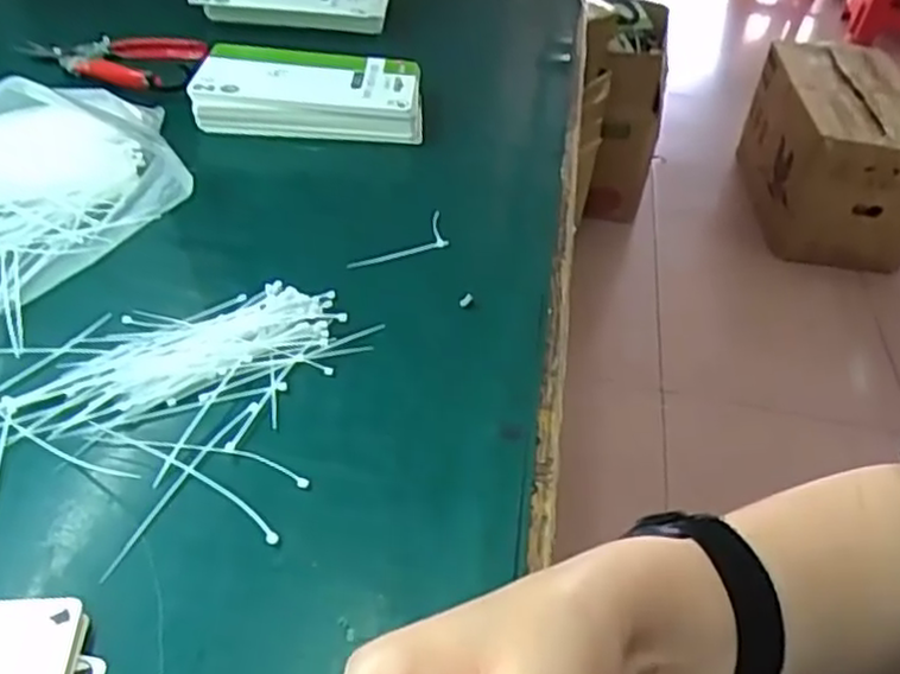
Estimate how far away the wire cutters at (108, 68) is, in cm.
73.5
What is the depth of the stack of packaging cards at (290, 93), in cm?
69.3
